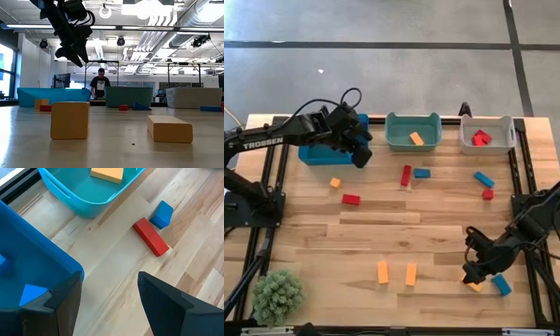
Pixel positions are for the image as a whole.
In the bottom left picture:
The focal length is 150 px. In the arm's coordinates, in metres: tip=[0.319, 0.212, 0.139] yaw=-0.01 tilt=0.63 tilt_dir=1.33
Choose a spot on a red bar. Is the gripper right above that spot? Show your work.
Red bar: pixel (150, 237)
Going straight down, the gripper lands at: (90, 287)
Gap right in the image ≈ 0.107 m
Gap up in the image ≈ 0.089 m
Image right, in the arm's axes = (cos(yaw), sin(yaw)) = (cos(-0.01), sin(-0.01)) = (1.000, -0.010)
Image up, in the arm's axes = (-sin(yaw), cos(yaw)) = (0.010, 1.000)
Move = gap right * image right + gap up * image up = 0.107 * (1.000, -0.010) + 0.089 * (0.010, 1.000) = (0.108, 0.088) m
New position = tip + move = (0.319, 0.212) + (0.108, 0.088) = (0.427, 0.300) m
Length of the move = sqrt(0.108^2 + 0.088^2) = 0.139 m
Lined up (within 0.02 m)? 0.139 >= 0.02, so no
